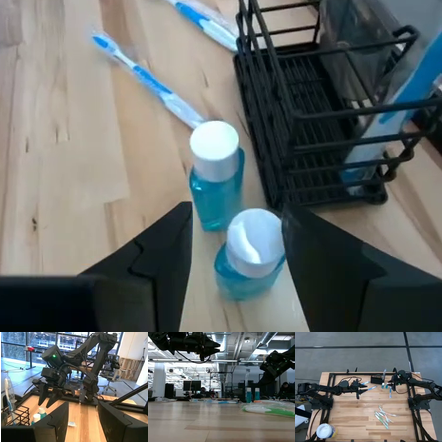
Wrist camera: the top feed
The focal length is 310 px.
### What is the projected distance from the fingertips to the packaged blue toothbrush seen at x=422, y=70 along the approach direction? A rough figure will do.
0.03 metres

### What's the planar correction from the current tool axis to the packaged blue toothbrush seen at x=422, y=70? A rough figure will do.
0.08 metres right, 0.05 metres up

